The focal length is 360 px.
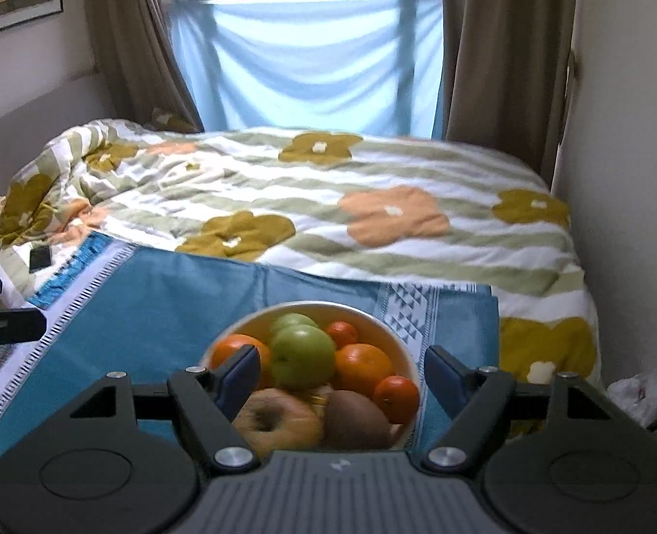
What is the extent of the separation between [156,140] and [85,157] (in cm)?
34.2

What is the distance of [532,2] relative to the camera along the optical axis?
0.91m

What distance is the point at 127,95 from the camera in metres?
1.58

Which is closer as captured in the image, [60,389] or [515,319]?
[60,389]

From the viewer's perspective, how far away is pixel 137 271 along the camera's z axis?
0.49 m

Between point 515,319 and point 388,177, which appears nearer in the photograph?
point 515,319

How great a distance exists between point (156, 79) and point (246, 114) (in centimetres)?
54.4

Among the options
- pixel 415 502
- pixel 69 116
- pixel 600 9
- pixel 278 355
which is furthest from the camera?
pixel 69 116

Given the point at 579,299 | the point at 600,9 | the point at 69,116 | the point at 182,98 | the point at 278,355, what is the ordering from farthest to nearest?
the point at 182,98
the point at 69,116
the point at 600,9
the point at 579,299
the point at 278,355

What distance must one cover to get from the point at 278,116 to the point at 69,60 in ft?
3.85

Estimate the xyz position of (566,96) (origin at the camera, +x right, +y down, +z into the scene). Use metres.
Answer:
(0.883, -0.637, 1.031)

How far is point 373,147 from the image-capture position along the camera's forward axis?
1207 mm

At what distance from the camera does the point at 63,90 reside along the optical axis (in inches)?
47.70

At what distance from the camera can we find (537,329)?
1.905ft

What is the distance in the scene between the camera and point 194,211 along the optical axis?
0.99 meters

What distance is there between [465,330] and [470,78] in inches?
47.01

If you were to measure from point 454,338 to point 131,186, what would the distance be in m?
1.20

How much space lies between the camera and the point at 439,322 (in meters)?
0.39

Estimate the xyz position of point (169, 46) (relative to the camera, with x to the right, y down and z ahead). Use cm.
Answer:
(-79.5, -109.0, 143.3)

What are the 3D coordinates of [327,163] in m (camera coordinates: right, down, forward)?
(-0.004, -0.338, 1.156)

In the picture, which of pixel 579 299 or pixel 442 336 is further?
pixel 579 299

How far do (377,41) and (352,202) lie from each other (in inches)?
35.37

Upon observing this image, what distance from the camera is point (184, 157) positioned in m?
1.22
